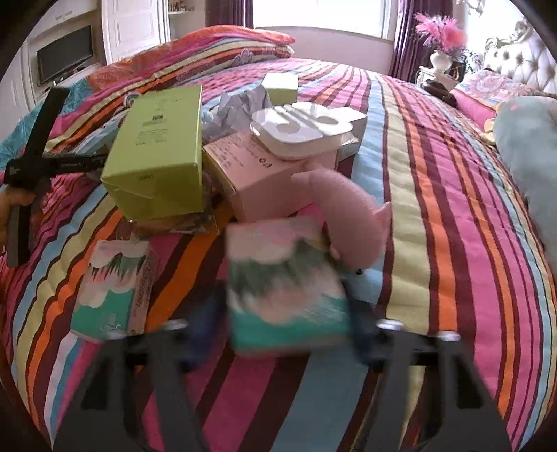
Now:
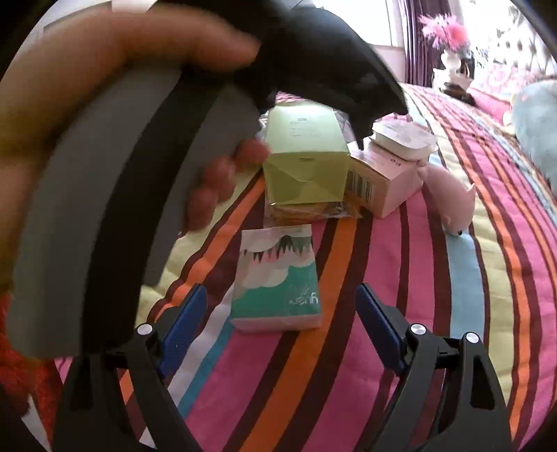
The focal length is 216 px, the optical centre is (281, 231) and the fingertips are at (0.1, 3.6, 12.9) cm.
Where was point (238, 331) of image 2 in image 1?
[85, 340]
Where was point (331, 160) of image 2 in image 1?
[171, 175]
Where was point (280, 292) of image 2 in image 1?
[96, 316]
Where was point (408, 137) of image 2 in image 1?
[296, 127]
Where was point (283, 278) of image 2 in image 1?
[101, 302]
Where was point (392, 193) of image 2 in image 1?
[255, 204]
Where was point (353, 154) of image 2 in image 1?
[215, 154]
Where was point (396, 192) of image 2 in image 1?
[265, 203]
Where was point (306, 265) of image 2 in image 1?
[123, 291]
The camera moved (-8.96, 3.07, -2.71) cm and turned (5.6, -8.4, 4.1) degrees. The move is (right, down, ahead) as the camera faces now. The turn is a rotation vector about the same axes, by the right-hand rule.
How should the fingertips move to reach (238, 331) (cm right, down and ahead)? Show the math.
Match in image 1: (85, 340)
Lens distortion: too large to triangulate
Estimated depth: about 12.5 cm
Right of the camera: about -2.8 cm
Down from the camera: about 6.4 cm
Offset = (right, down, depth) - fingertips = (-2.8, 6.4, 12.5) - (0.1, 3.6, 12.9) = (-2.9, 2.8, -0.4) cm
Would the fingertips close on that exact spot? no
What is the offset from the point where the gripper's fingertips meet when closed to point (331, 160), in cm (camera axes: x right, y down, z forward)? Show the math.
Match in image 1: (171, 175)
Lens distortion: too large to triangulate
Estimated depth: about 15.3 cm
Right of the camera: about 3.7 cm
Down from the camera: about -5.4 cm
Offset = (right, down, depth) - fingertips = (3.7, -5.4, 15.3) - (0.1, 3.6, 12.9) = (3.6, -9.0, 2.4) cm
Would the fingertips close on that exact spot? no
